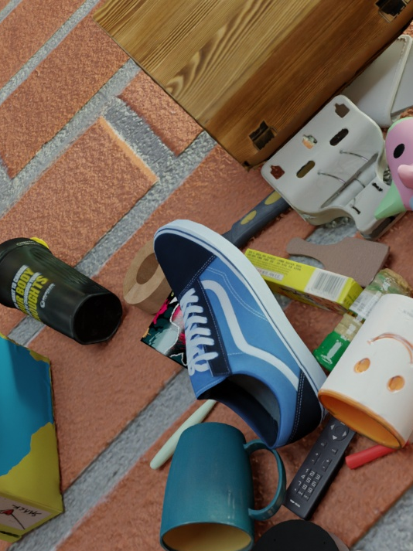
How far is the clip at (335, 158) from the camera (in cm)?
76.0
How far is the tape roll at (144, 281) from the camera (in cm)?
84.5
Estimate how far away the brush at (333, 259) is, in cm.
74.4
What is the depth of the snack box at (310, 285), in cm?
73.1
